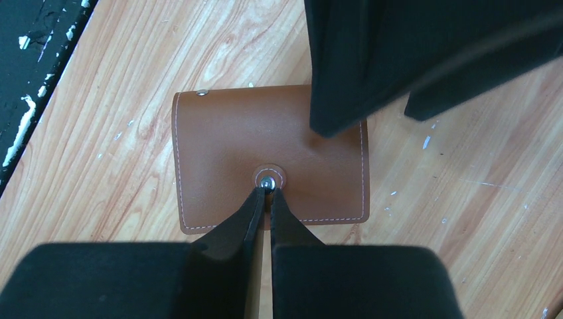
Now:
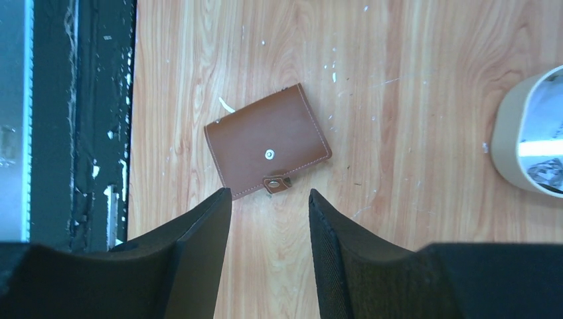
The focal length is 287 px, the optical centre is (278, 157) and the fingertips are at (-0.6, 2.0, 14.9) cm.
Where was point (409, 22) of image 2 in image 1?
[553, 120]
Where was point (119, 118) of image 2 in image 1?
[56, 23]
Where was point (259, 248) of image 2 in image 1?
out of view
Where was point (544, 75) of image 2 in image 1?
out of view
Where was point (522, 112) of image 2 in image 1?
out of view
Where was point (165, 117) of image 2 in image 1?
[144, 67]
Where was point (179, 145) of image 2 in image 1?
[149, 123]
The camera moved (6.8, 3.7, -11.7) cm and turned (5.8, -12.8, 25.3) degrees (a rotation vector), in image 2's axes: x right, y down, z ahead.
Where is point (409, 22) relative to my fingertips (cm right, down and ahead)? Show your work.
Match in image 1: (553, 120)
Lens distortion: small
With the camera's turn undone = (553, 120) rotated by (-5.8, 12.8, -25.3) degrees = (644, -15)
Parallax in x = 644 - 409 = 235 px
Pixels from centre = 644 - 278 = 366 px
Depth = (focal length * move right - pixels from centre * move ahead) / parallax = (287 * 6.8 - 366 * (-11.7)) / 235 = (1951.6 - (-4282.2)) / 235 = 6233.8 / 235 = 26.5 cm
Right of the camera ~ 12.2 cm
Down from the camera ~ -12.7 cm
Offset = (right, down, depth) - fingertips = (12.2, -12.7, 26.5) - (-0.6, 2.0, 14.9) = (12.8, -14.7, 11.6) cm
Between the fingers? no
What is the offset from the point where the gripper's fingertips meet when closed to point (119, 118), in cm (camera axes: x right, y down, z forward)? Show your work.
Match in image 1: (56, 23)
Lens distortion: small
With the camera's turn undone = (56, 23) rotated by (-5.8, 12.8, -25.3) degrees = (124, 148)
Parallax in y = 148 - 118 = 30 px
Pixels from centre = 148 - 157 = -9 px
Depth = (focal length * move down - pixels from centre * move ahead) / parallax = (287 * 3.7 - (-9) * (-11.7)) / 30 = (1061.9 - 105.3) / 30 = 956.6 / 30 = 31.9 cm
Right of the camera ~ -17.9 cm
Down from the camera ~ -4.4 cm
Offset = (right, down, depth) - fingertips = (-17.9, -4.4, 31.9) - (-0.6, 2.0, 14.9) = (-17.3, -6.4, 17.0) cm
Between the fingers? no
